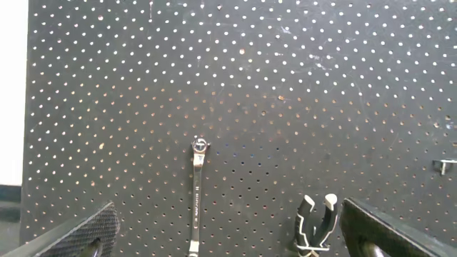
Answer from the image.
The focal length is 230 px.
* **the chrome wrench at (201, 145) left/right from fingers:** 0.049 m left.
* **the chrome wrench at (201, 145) depth along approach from the jaw tips:** 0.228 m.
* **forward gap from fingertips along the tool axis to the pegboard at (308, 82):** 0.282 m.
* **side offset from the gripper to the pegboard:** 0.111 m right.
